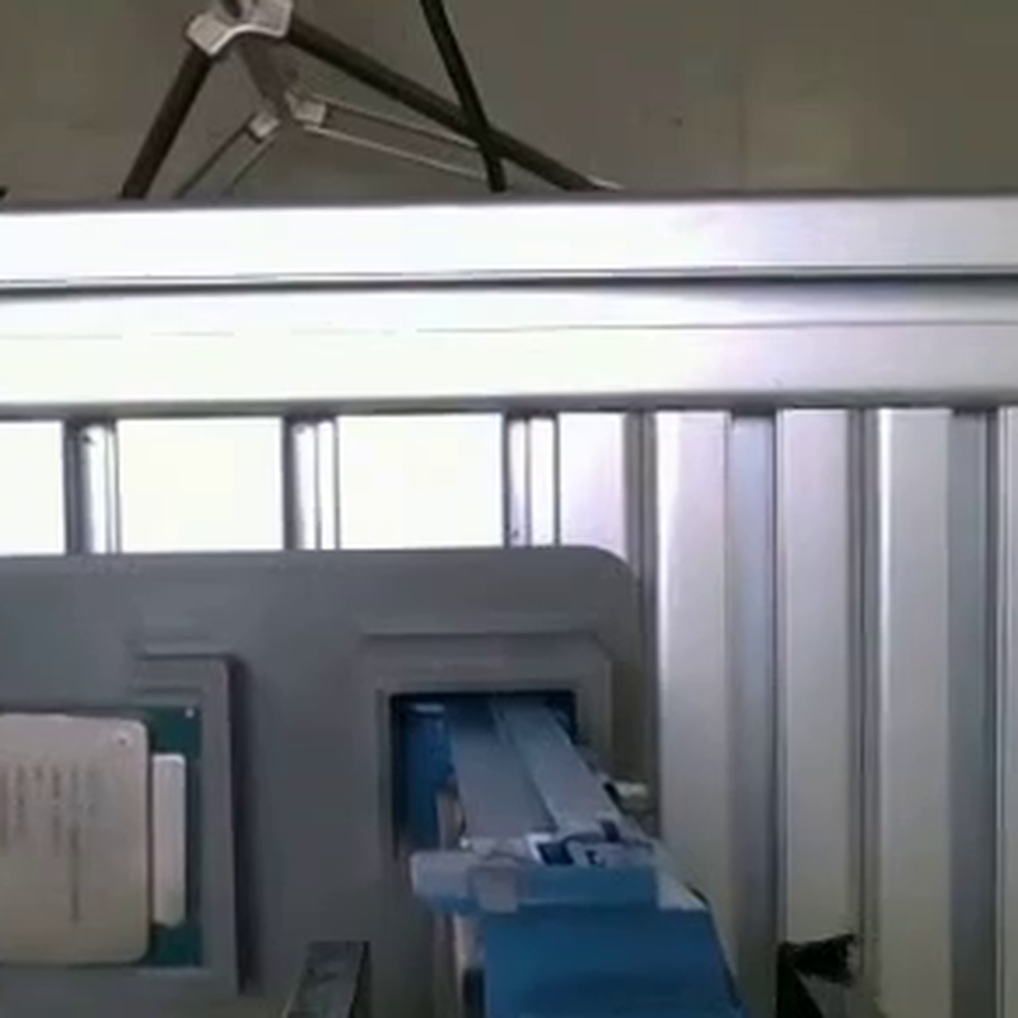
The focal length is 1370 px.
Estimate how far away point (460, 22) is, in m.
1.033
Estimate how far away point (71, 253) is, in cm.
24.3
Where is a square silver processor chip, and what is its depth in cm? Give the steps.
Position in the image: (33, 795)
Opposite edges: (38, 715), (38, 963)
Span in the image = 963 − 715 = 248 px
Physical span ≈ 4.2 cm
Depth = focal length × physical span ÷ span in the image = 1370 × 4.2 ÷ 248 = 23.2 cm
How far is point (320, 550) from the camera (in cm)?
23.9
